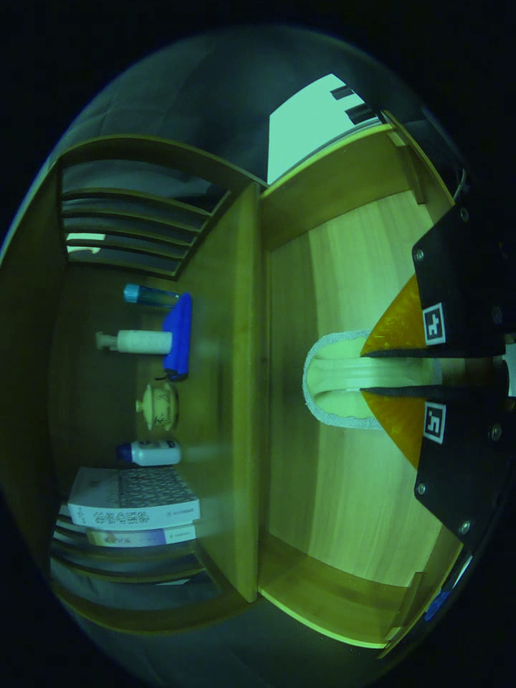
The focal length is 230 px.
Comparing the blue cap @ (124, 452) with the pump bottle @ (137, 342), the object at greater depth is the pump bottle.
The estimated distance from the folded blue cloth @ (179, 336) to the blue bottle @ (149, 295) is 12 cm.
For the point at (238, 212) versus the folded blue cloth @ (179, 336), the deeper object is the folded blue cloth @ (179, 336).
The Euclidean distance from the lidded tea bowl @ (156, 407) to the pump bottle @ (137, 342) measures 13 cm.
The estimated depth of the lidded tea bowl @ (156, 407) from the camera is 34 cm.
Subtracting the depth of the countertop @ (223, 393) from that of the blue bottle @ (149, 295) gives 14 cm.
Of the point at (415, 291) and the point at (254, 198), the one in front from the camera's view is the point at (415, 291).
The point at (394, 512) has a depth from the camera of 16 cm.
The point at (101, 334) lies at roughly 35 cm from the camera.
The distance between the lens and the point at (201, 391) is 30 cm.
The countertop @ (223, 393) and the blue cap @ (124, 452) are 23 cm apart.
